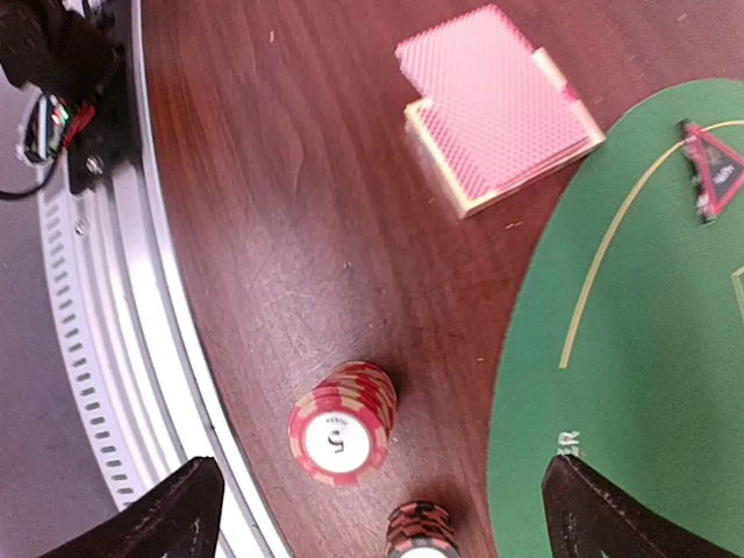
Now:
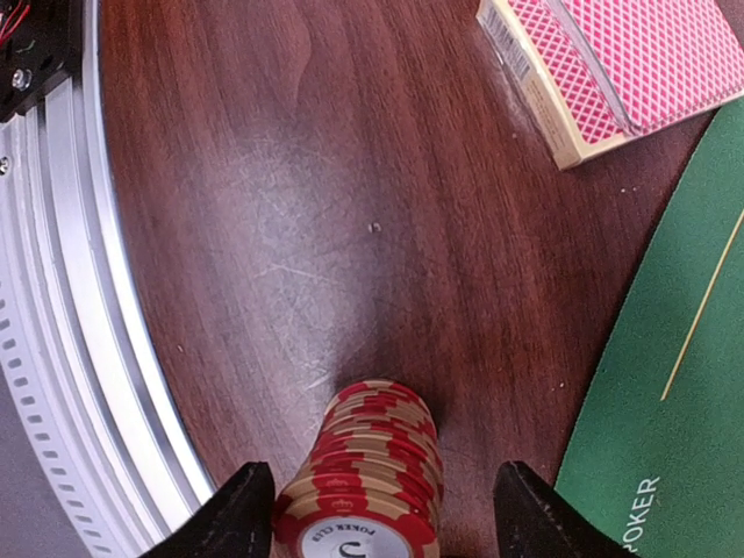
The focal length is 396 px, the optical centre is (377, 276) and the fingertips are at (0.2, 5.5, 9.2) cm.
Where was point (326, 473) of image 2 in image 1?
[317, 388]
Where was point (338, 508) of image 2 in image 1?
[326, 406]
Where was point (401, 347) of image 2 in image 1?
[369, 339]
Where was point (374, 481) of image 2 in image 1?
[345, 391]
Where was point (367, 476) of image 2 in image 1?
[342, 388]
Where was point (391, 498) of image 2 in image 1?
[355, 400]
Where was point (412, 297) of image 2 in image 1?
[373, 306]
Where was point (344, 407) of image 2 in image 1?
[332, 373]
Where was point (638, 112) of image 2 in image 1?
[496, 175]
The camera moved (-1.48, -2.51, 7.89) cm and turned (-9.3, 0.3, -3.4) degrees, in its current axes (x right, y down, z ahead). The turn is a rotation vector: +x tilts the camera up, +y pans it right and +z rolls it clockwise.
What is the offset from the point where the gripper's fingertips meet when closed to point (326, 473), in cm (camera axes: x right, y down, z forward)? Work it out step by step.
In image 1: (317, 388)
Lens distortion: too large to triangulate
Depth by eye ≈ 8.0 cm
Right of the camera ≈ -1.1 cm
Down from the camera ≈ 4.4 cm
From the fingertips = (right, down, depth) - fingertips = (-1.1, 4.4, 8.0) - (0.2, 5.5, 9.2) = (-1.3, -1.1, -1.2) cm
Between the fingers? maybe
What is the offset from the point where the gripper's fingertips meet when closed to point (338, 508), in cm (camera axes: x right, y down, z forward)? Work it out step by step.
In image 1: (326, 406)
Lens distortion: too large to triangulate
Depth by eye ≈ 7.4 cm
Right of the camera ≈ -0.8 cm
Down from the camera ≈ 5.0 cm
From the fingertips = (right, down, depth) - fingertips = (-0.8, 5.0, 7.4) - (0.2, 5.5, 9.2) = (-1.0, -0.5, -1.8) cm
Between the fingers? maybe
